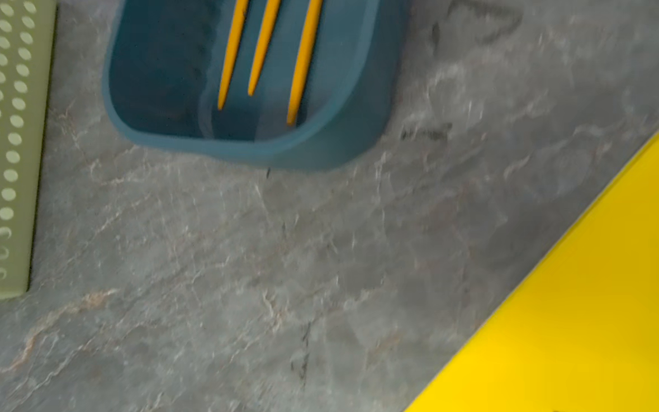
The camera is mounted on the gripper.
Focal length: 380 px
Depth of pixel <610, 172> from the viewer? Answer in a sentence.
From where the picture was taken, pixel <610, 172> is about 16.4 centimetres away.
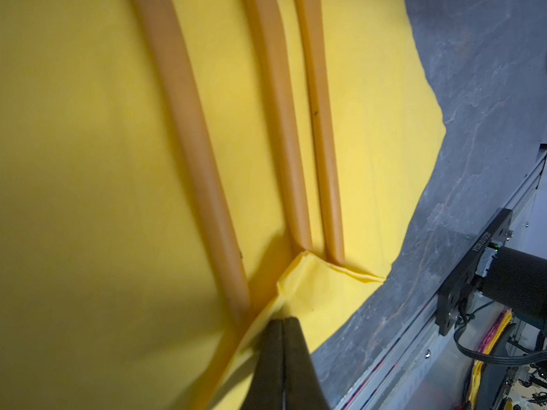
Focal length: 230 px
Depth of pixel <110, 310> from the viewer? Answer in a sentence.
From where the picture was taken, pixel <110, 310> is about 6.2 centimetres away.
